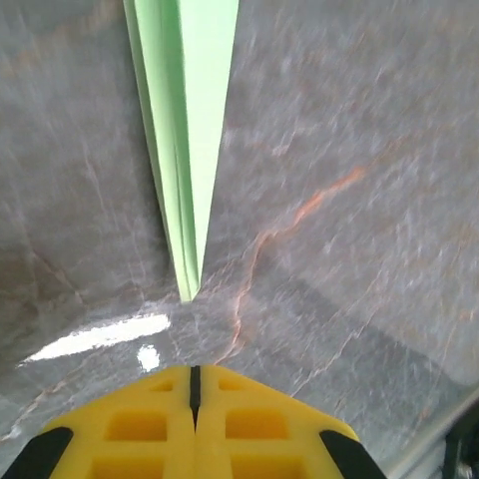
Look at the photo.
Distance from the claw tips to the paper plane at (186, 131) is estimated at 7 cm.
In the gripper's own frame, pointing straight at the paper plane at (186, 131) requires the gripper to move up.
